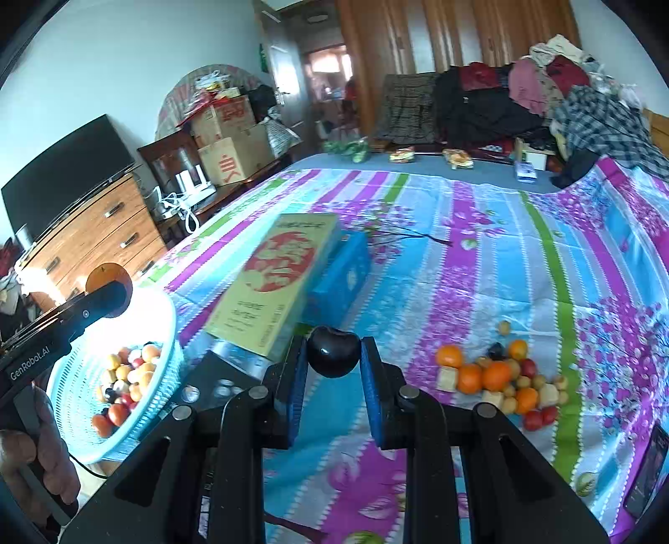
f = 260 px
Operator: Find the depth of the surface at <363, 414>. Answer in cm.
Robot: Maybe 28.9 centimetres.
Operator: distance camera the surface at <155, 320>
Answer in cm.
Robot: Depth: 39.6 centimetres.
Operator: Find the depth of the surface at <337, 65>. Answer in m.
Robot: Around 1.796 metres.
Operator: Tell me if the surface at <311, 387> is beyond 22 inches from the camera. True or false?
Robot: false
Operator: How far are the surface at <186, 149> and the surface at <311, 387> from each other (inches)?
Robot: roughly 73.4 inches
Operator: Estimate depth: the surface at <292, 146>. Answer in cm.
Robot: The camera is 191.8 centimetres from the surface at <292, 146>.
